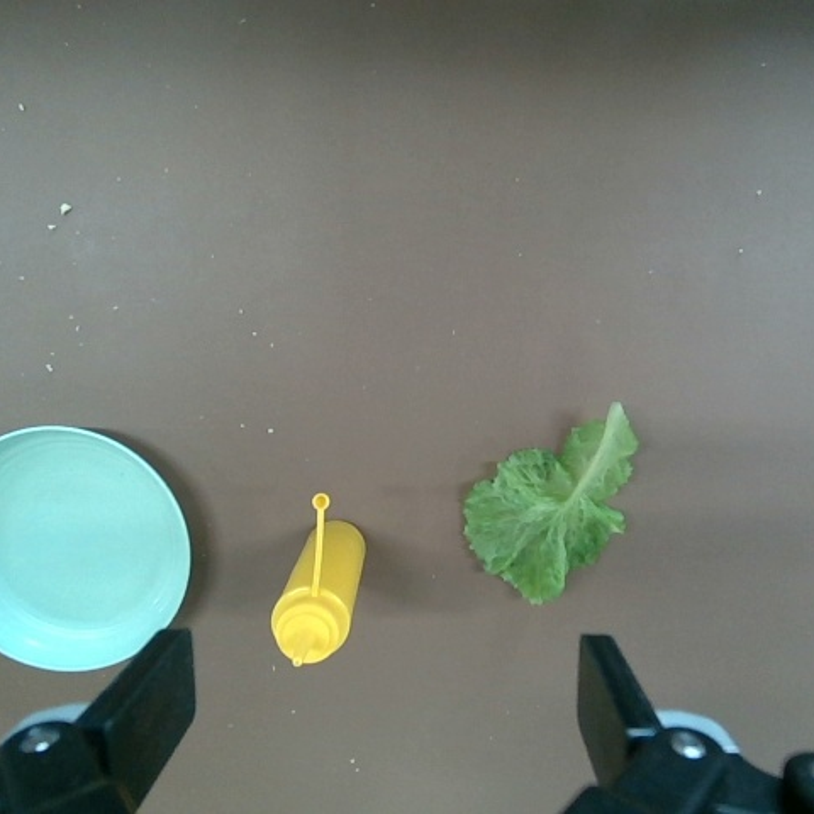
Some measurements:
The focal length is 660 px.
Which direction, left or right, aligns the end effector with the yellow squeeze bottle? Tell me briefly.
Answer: From what I can see, left.
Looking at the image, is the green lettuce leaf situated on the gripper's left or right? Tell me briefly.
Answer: Pretty sure it's right.
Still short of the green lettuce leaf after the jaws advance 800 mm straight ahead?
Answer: Nope.
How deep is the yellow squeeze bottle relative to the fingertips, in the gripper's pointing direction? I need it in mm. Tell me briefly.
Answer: The yellow squeeze bottle: 215 mm.
